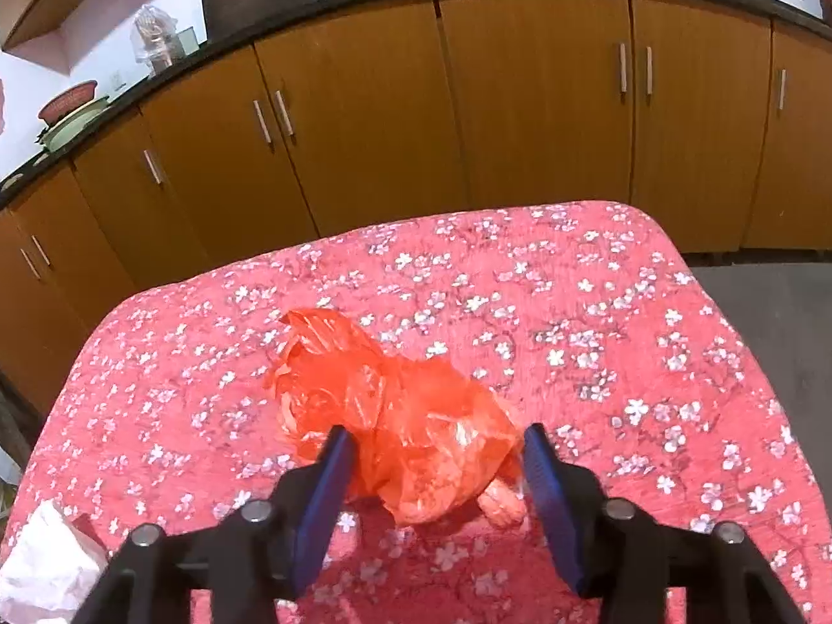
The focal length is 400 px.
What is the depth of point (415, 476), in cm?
11.3
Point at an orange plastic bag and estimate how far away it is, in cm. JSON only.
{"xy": [439, 442], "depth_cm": 11.6}
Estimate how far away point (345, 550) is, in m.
0.14
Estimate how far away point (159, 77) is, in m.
0.61
